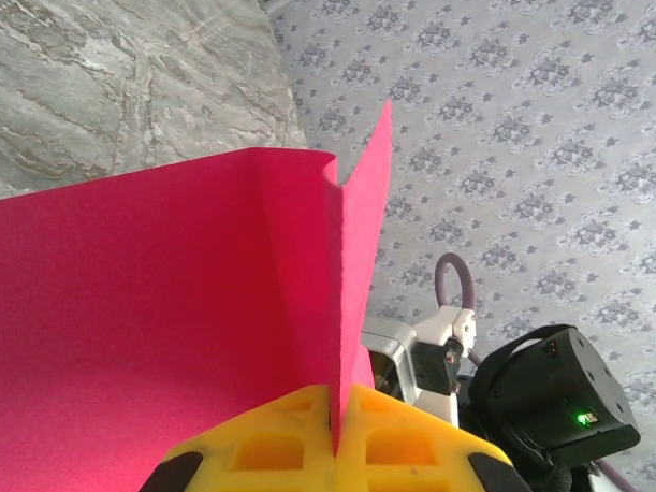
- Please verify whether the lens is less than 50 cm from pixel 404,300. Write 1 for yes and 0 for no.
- 0
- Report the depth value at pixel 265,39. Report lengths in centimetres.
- around 64.5 cm
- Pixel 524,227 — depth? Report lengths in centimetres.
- around 61.0 cm
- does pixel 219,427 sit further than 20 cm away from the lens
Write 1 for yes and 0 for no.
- 0
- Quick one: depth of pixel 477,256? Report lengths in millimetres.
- around 641 mm
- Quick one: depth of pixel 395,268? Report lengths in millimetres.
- around 696 mm
